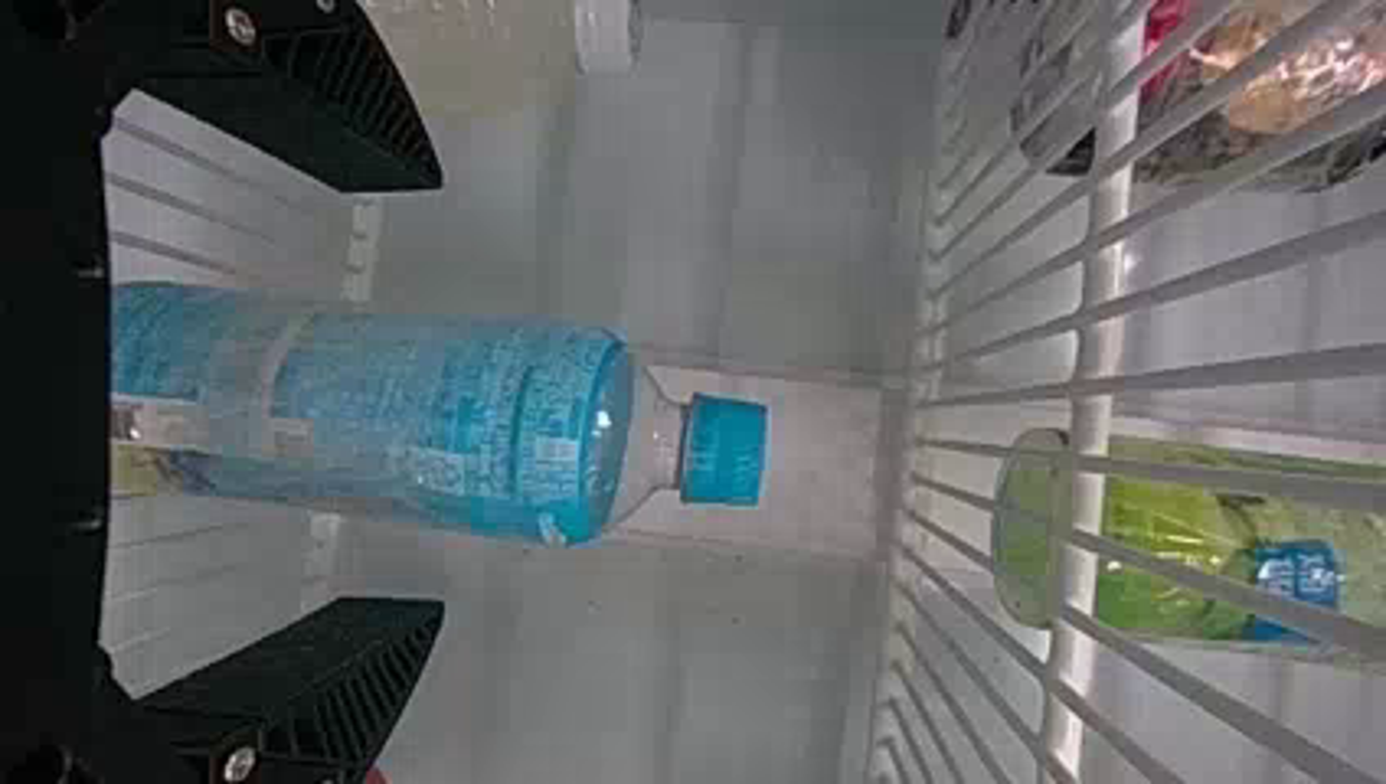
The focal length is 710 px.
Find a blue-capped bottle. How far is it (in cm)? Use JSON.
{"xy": [491, 429], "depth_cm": 17.9}
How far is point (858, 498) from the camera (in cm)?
35.4
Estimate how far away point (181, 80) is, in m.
0.12
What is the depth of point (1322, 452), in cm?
34.1
